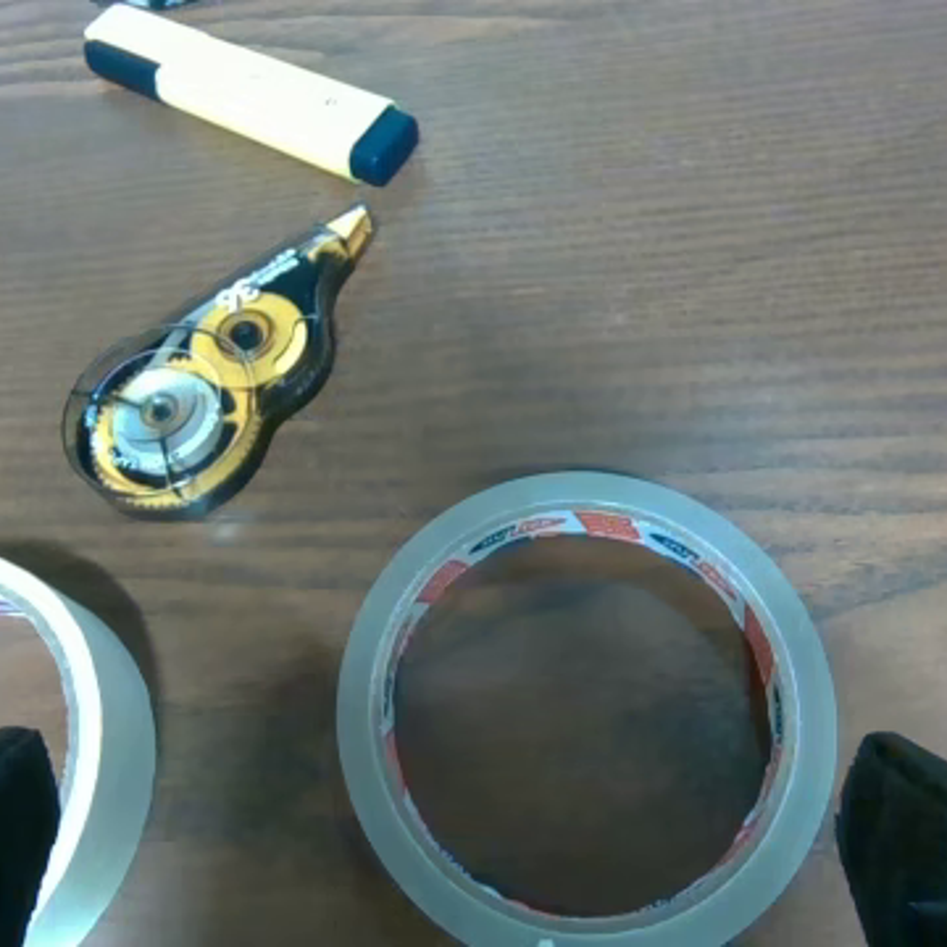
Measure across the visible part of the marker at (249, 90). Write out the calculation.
Physical span ≈ 2.5 cm
Endpoints: (234, 133), (262, 56)
Span in the image = √((262 - 234)² + (133 - 56)²) = 82 px
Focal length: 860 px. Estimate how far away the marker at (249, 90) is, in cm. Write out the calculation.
Depth = focal length × physical span / span in the image = 860 × 2.5 / 82 = 26.2 cm
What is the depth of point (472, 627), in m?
0.18
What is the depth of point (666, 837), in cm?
16.0
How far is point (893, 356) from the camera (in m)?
0.20
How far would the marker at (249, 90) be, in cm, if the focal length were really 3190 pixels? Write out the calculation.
Depth = focal length × physical span / span in the image = 3190 × 2.5 / 82 = 97.3 cm
